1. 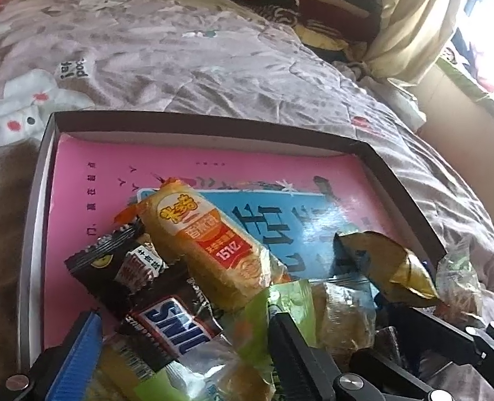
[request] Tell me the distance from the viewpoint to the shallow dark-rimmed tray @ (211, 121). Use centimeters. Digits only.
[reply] 25.7
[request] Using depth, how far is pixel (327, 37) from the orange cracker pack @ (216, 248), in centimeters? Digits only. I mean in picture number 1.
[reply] 175.3
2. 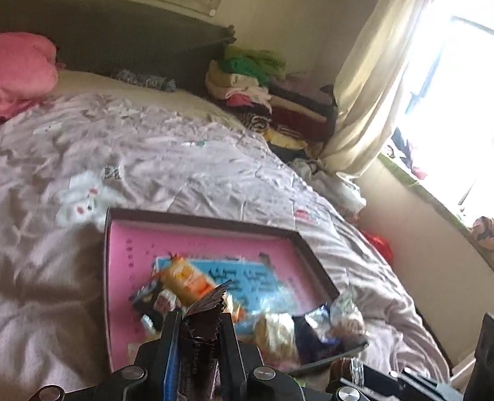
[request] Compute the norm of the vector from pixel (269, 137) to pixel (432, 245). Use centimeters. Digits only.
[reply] 126.6
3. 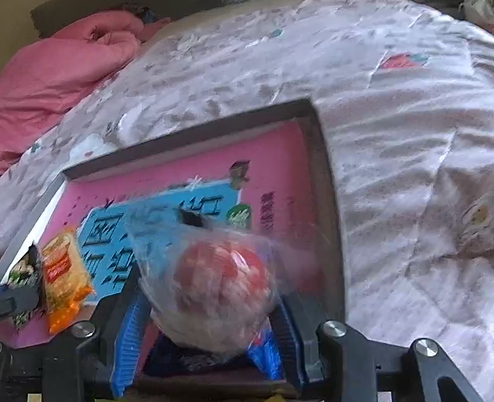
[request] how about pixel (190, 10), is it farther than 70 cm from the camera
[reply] yep
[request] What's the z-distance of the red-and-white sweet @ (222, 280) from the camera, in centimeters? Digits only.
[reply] 9.5
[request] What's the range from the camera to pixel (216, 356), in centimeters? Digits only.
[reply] 13.2
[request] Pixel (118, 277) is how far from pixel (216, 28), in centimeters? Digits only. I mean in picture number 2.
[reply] 215.5
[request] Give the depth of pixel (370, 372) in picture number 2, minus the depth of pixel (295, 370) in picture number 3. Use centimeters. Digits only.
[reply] 10.8
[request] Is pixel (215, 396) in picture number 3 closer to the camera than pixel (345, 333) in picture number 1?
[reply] yep
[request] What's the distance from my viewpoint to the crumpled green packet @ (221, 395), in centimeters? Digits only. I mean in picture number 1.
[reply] 9.8
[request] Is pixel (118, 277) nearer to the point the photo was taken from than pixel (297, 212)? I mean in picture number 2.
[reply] yep
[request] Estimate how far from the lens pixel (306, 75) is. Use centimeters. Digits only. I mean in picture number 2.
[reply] 232.8
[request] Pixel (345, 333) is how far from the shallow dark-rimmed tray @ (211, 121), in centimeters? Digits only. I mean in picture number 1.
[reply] 18.6
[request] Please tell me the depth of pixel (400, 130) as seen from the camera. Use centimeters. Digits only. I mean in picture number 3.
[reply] 23.0
